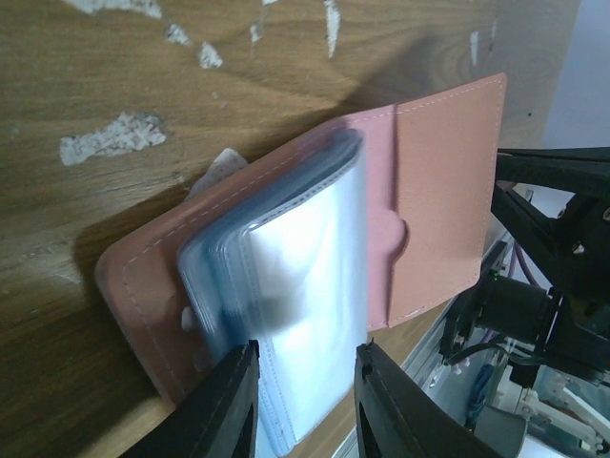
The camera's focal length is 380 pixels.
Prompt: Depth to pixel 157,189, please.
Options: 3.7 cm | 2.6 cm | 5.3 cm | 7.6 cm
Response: 7.6 cm

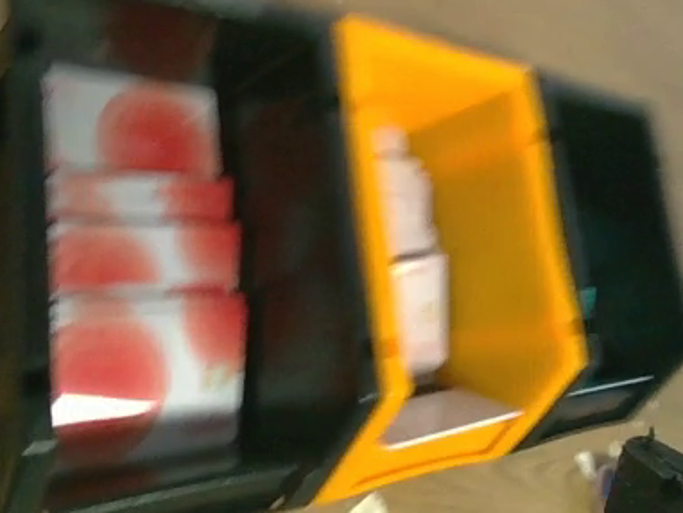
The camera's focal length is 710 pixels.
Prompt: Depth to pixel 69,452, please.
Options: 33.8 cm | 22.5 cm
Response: 22.5 cm

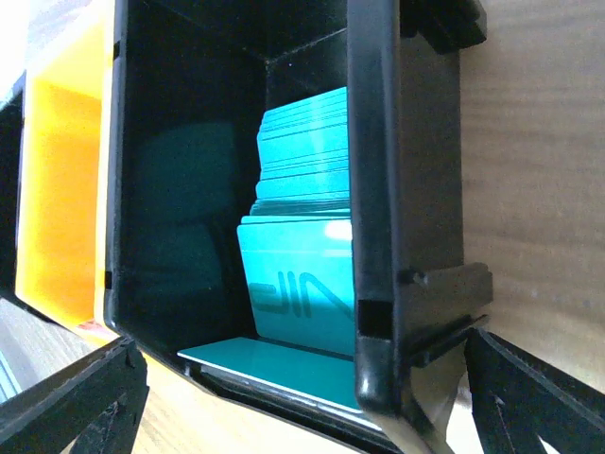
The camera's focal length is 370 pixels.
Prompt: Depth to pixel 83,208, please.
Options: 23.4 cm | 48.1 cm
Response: 23.4 cm

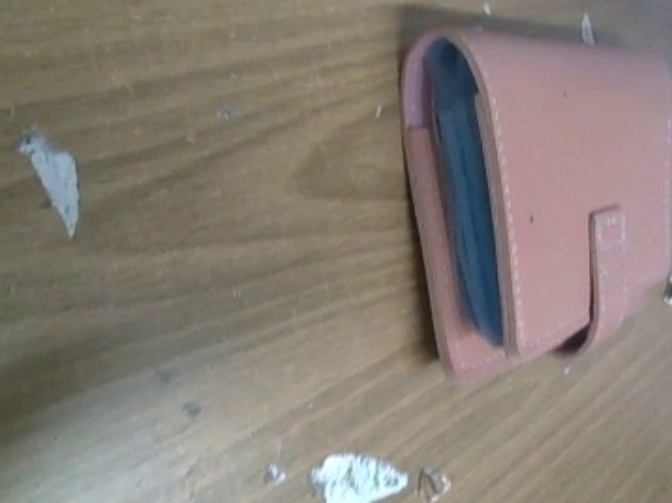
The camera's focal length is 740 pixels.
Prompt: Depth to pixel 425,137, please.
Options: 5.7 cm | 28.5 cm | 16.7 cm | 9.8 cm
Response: 16.7 cm

